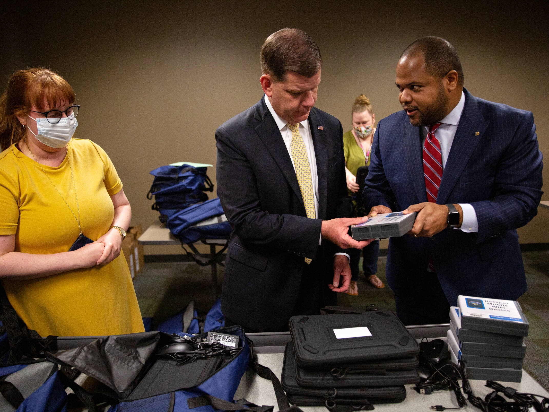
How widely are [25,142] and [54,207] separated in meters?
0.27

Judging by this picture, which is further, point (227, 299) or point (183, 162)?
point (183, 162)

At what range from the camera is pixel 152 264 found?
4656 millimetres

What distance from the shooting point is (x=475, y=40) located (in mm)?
4202

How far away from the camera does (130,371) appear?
104 cm

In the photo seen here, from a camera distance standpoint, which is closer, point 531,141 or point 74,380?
point 74,380

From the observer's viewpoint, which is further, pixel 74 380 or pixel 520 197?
pixel 520 197

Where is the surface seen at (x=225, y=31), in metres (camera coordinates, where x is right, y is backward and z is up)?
(-0.53, -4.12, 1.91)

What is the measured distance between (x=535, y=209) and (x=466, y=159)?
301 millimetres

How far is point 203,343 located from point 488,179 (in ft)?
3.74

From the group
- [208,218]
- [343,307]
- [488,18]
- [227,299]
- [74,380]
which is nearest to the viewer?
[74,380]

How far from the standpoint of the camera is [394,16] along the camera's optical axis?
4.16 meters

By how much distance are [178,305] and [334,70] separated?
302 cm

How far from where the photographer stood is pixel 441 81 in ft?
4.31

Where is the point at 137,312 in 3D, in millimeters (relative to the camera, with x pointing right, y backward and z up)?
(-614, -1694, -478)

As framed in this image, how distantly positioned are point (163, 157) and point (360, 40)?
2.60 meters

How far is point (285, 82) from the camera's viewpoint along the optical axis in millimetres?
1290

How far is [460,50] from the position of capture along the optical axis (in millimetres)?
4216

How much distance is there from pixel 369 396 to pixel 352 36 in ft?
13.3

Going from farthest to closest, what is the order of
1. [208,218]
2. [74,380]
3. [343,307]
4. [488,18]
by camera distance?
1. [488,18]
2. [208,218]
3. [343,307]
4. [74,380]

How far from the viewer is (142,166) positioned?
442cm

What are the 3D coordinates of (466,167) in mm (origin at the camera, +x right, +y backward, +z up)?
(692, -1349, 138)

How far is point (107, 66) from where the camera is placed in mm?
4152
